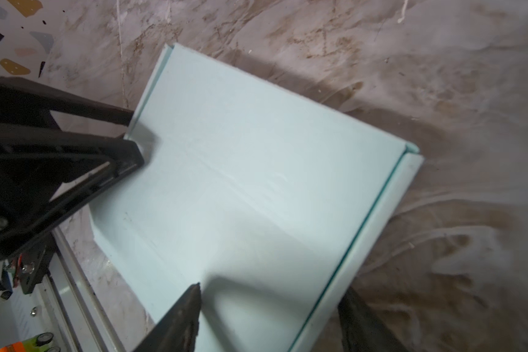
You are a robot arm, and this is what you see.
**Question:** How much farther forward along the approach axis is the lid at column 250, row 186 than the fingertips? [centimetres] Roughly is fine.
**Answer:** About 2 centimetres.

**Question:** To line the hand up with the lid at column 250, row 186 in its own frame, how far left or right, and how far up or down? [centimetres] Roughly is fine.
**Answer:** Left by 1 centimetre; up by 4 centimetres.

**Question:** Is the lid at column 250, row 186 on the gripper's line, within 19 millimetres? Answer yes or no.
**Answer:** no

